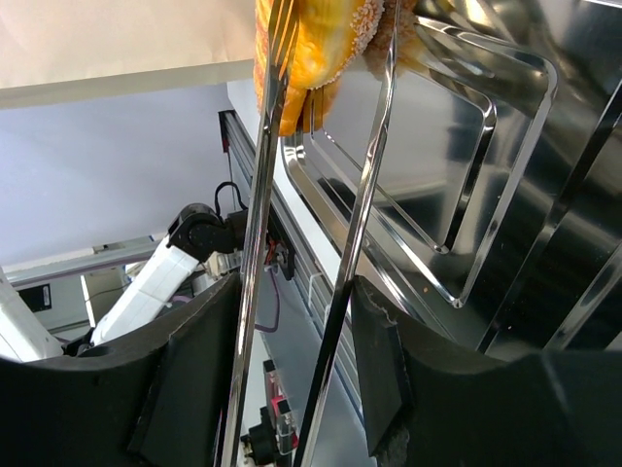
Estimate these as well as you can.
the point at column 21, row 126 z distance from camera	669 millimeters.
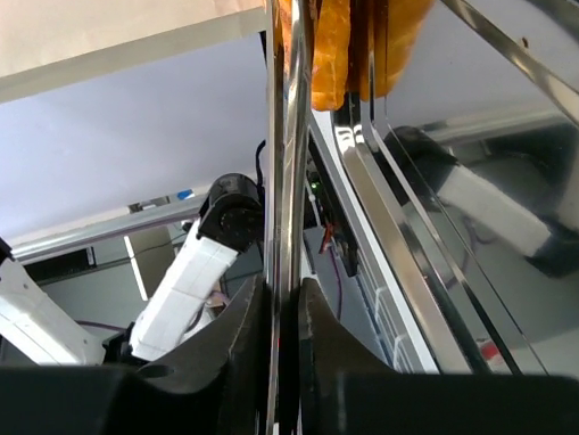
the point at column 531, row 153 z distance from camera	125 millimeters.
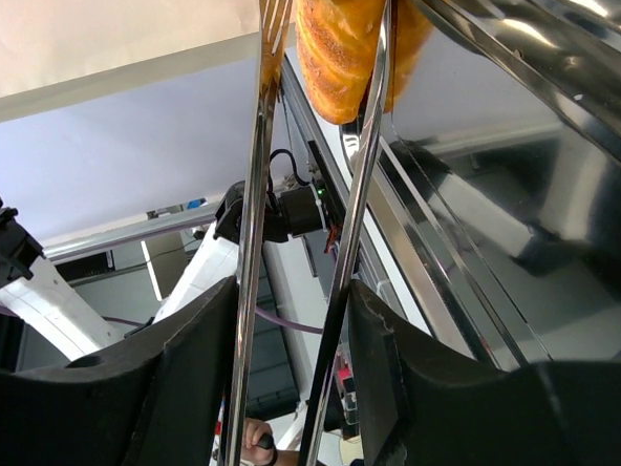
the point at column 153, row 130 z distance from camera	758 millimeters.
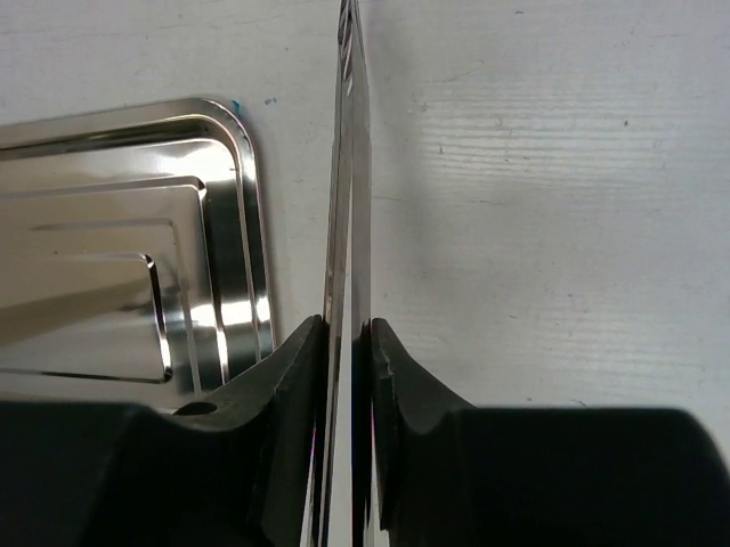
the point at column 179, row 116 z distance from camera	254 millimeters.
